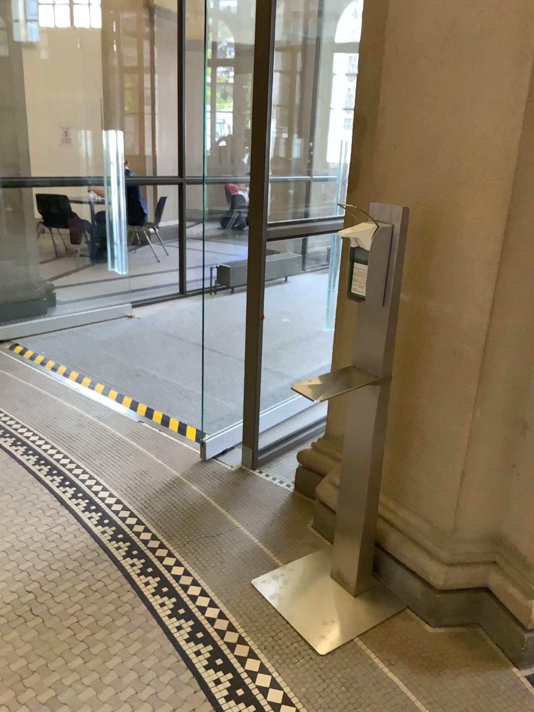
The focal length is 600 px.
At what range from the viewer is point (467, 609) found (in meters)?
2.00

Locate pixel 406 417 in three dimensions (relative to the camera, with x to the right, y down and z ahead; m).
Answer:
(0.48, 0.22, 2.07)

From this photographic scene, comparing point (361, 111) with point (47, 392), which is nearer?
point (361, 111)

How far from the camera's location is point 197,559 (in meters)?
2.26

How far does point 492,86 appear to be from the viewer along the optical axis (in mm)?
1607

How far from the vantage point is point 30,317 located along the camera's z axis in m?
4.90

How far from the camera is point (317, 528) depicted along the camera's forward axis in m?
2.45

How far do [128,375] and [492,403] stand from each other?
2.67m

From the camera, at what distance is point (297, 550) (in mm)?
2324

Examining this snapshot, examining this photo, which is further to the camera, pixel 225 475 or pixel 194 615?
pixel 225 475

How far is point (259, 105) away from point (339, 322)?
3.13 ft

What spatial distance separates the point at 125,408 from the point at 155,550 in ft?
4.35

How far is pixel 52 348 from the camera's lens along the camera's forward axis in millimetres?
4398

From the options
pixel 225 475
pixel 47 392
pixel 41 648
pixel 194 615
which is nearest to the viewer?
pixel 41 648

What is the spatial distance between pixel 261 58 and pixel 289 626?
209 cm

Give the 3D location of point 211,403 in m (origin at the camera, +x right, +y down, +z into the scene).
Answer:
(-0.35, 0.30, 3.64)

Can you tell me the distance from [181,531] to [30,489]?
75 centimetres

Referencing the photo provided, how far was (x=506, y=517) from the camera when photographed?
1.96m

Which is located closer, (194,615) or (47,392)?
(194,615)

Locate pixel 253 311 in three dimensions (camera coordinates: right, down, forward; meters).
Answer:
(-0.07, -0.19, 2.64)

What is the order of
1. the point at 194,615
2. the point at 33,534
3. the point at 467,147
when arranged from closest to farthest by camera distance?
the point at 467,147
the point at 194,615
the point at 33,534

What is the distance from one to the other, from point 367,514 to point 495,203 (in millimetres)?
1098

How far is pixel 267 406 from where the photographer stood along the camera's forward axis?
3590mm
